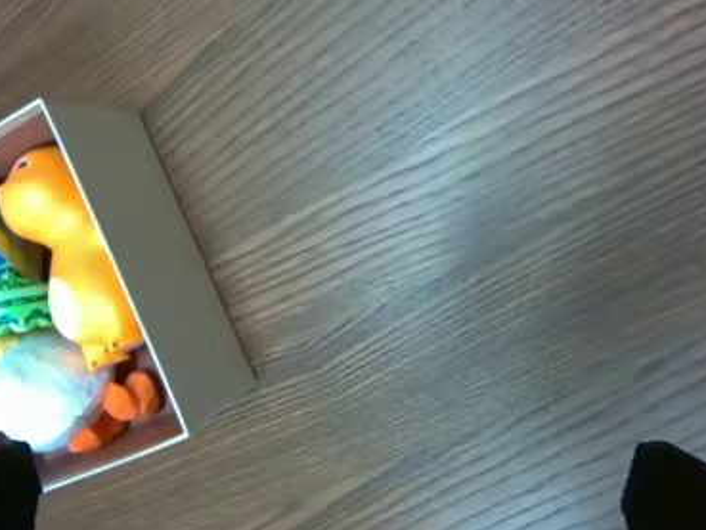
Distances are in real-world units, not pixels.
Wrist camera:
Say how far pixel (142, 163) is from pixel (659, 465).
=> ~34.8 cm
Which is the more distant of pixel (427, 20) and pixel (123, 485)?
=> pixel (123, 485)
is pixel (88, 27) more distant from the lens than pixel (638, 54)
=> yes
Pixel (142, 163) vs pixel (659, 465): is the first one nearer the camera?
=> no
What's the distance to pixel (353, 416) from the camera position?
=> ~38.9 cm
